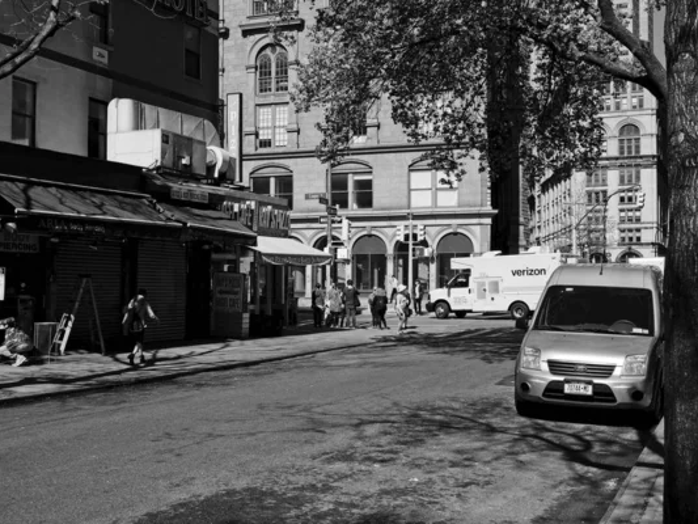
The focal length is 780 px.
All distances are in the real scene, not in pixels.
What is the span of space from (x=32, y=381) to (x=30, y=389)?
866mm

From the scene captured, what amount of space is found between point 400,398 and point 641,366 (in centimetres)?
356

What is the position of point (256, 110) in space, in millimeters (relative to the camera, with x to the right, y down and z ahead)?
(-6566, -10682, 55015)

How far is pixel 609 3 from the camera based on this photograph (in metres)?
12.1

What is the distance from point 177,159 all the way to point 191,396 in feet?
35.5

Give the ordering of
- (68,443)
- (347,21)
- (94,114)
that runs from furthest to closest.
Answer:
(94,114)
(347,21)
(68,443)

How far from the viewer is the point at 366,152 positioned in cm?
5236

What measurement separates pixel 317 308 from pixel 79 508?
2381 cm

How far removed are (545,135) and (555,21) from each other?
13.6 ft

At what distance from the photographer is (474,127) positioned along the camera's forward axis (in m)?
19.6

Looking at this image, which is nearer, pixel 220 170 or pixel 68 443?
pixel 68 443

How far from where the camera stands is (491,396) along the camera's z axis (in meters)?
11.9

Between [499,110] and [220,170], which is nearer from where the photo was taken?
[499,110]

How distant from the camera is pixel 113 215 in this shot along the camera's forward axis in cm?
1726

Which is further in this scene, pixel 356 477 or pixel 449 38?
pixel 449 38

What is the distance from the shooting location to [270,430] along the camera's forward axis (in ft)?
29.7

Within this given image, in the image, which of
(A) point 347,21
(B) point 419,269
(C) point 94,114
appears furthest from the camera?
(B) point 419,269

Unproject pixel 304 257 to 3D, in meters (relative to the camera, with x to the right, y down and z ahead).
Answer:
(-1.45, -0.15, 25.41)

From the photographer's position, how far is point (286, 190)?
2163 inches

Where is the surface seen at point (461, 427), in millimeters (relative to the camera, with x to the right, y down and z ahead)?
(1346, 1981, 9346)

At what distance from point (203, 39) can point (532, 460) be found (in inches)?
790

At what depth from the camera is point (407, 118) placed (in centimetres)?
1857

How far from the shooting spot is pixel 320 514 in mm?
5865
